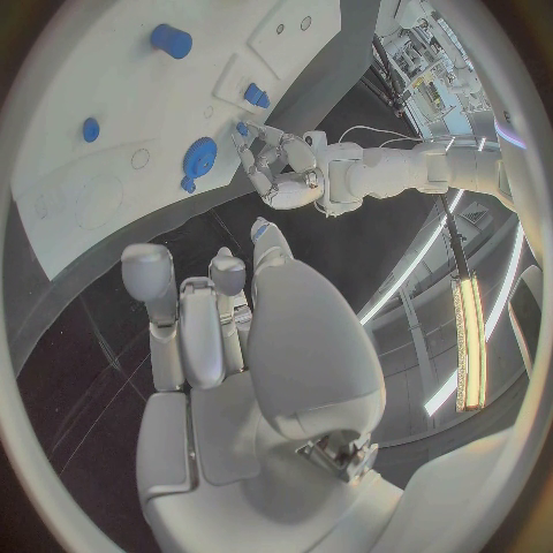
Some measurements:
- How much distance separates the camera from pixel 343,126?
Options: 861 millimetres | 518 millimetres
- 518 millimetres
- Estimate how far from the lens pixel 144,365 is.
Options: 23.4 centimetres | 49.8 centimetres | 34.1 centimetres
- 49.8 centimetres
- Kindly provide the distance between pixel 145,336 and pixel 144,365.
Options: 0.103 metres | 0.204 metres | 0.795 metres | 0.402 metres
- 0.103 metres
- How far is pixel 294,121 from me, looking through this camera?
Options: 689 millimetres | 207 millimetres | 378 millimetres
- 378 millimetres
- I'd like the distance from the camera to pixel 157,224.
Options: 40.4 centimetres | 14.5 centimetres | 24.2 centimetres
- 24.2 centimetres
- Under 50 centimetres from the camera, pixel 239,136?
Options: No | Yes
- Yes
